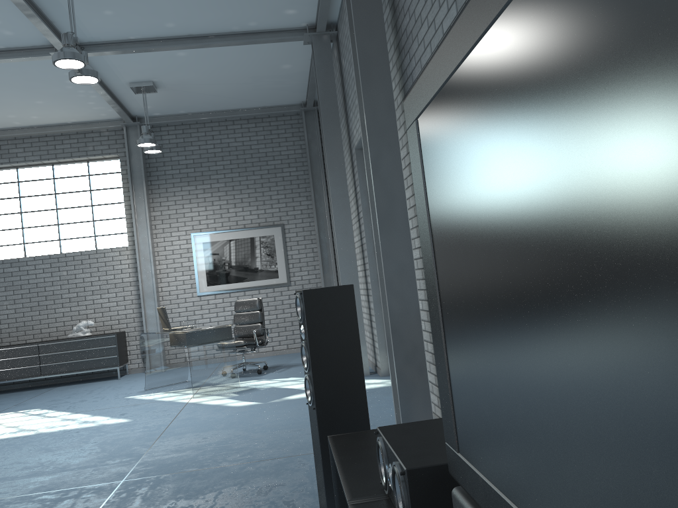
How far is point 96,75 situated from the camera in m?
5.26

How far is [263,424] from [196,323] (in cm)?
500

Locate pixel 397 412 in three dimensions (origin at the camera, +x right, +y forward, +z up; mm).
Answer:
(388, 3889, -1050)

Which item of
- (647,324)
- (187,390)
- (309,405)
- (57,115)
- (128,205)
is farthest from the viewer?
(128,205)

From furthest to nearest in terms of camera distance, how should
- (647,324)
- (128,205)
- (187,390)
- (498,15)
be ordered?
(128,205)
(187,390)
(498,15)
(647,324)

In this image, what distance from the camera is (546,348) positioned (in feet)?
2.13

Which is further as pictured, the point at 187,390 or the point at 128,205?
the point at 128,205

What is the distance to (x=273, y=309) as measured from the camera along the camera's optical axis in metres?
9.50

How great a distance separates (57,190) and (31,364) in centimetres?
278

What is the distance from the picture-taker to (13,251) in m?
9.36

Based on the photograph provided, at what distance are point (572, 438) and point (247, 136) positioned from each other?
9.42 meters

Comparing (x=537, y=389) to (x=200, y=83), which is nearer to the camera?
(x=537, y=389)

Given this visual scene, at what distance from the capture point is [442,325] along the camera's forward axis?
1.07m

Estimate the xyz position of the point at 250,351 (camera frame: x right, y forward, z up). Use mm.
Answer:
(-1158, 7692, -1279)

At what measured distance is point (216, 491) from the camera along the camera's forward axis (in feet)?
10.6

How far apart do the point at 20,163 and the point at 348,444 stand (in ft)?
29.7

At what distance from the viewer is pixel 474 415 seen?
942 mm

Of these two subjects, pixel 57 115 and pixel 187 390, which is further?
pixel 57 115

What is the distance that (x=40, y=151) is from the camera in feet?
30.5

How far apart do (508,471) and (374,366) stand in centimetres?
597

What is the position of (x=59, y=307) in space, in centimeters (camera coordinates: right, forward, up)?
(-438, 919, -84)

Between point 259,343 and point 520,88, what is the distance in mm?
7298

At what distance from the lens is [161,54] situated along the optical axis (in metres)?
7.00
